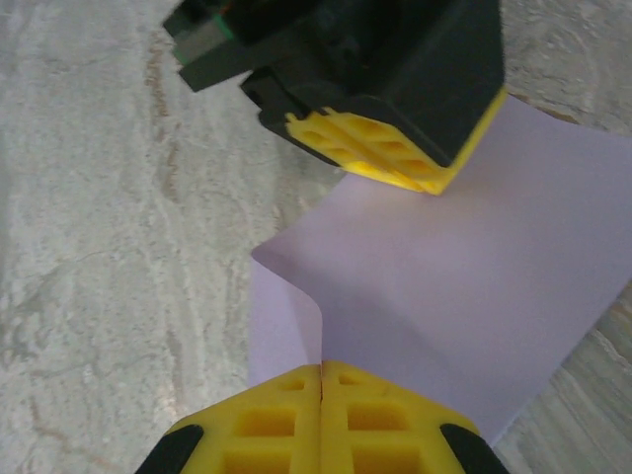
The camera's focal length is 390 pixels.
1. Point (170, 239) is how far from the camera? Reply in plain English.
In this image, the depth of point (170, 239) is roughly 0.166 meters.
2. Taking depth into account, what's the distance between point (89, 208) and point (299, 390)? Reply in plain English.
The straight-line distance between point (89, 208) and point (299, 390) is 0.157 meters.
3. what is the distance from camera to point (70, 339) minus the distance to point (299, 390)
Reply in plain English.
Along the depth axis, point (70, 339) lies beyond point (299, 390) by 0.081 meters.
